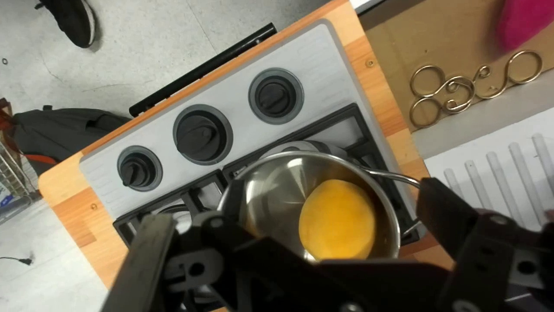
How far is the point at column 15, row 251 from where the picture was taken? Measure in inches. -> Somewhere near 45.6 in.
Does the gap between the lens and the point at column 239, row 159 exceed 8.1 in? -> Yes.
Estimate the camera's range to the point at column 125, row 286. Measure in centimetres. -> Its depth is about 7.9 cm.
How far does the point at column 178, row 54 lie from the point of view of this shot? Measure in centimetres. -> Its depth is about 85.8 cm.
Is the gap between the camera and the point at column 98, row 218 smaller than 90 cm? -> Yes.
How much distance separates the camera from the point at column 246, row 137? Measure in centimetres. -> The camera is 29.5 cm from the point at column 246, row 137.
